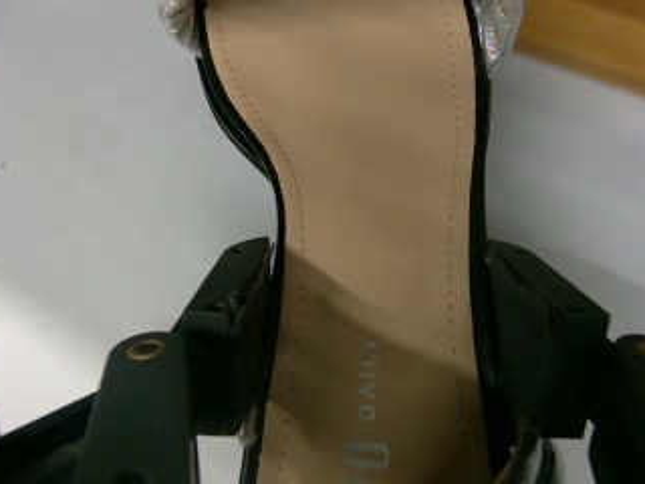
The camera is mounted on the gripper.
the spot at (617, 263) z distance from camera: 14.3 cm
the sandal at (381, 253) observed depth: 9.8 cm
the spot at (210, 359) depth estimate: 7.5 cm
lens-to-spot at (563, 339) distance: 7.1 cm
